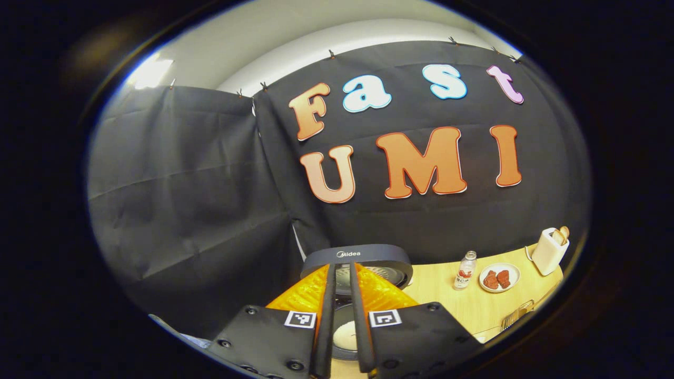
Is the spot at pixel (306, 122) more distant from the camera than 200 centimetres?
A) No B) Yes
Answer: A
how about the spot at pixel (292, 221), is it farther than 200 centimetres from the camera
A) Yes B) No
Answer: B
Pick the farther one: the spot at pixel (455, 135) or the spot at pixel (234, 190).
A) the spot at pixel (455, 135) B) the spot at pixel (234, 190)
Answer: B
